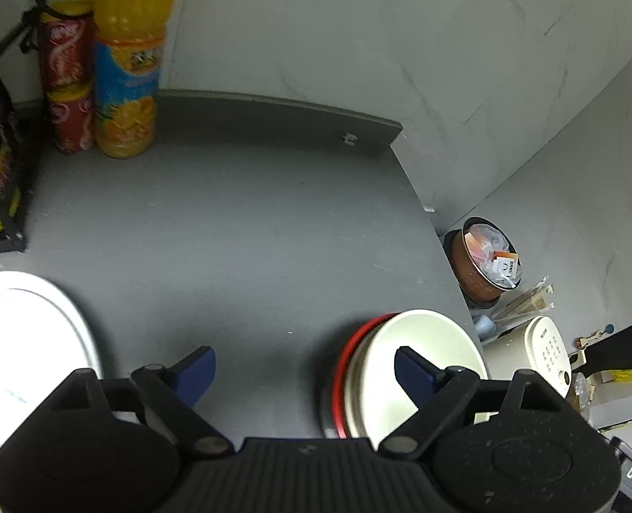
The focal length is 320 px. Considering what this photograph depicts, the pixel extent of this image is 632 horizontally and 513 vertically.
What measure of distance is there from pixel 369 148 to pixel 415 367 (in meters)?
0.497

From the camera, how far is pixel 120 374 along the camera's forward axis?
0.237m

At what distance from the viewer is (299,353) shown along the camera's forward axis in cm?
32.0

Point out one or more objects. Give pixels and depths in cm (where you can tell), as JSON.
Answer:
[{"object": "orange juice bottle", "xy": [124, 71], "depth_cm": 24.1}, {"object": "white plate", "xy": [19, 344]}]

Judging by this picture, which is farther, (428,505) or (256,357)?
(256,357)

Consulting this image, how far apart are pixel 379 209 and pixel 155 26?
387 millimetres

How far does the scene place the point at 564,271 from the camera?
732 mm

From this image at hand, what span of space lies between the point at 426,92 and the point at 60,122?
55.6 cm

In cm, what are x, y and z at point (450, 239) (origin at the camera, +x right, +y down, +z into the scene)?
(36.1, -4.8, 81.4)

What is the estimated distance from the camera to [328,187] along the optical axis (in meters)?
0.456

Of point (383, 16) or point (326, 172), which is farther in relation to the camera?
point (326, 172)

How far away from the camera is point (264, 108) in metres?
0.438

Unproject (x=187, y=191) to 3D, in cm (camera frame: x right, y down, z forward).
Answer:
(-15.3, -7.9, 36.1)

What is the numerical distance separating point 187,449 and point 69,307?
0.237 m

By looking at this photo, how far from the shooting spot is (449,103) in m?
0.529

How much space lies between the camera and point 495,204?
0.923 m

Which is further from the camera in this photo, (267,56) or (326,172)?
(326,172)

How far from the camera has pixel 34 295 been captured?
0.206 metres
